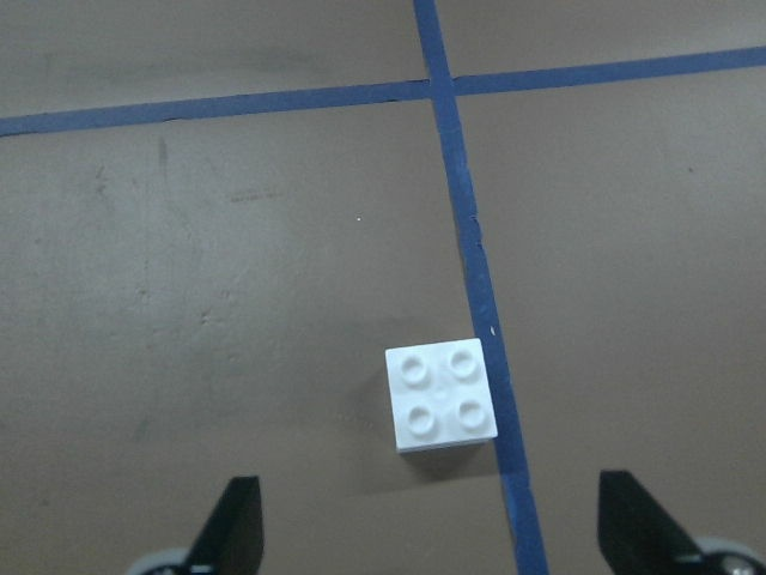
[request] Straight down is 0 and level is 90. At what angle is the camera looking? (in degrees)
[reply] 20
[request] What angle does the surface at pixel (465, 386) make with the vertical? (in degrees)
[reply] 88
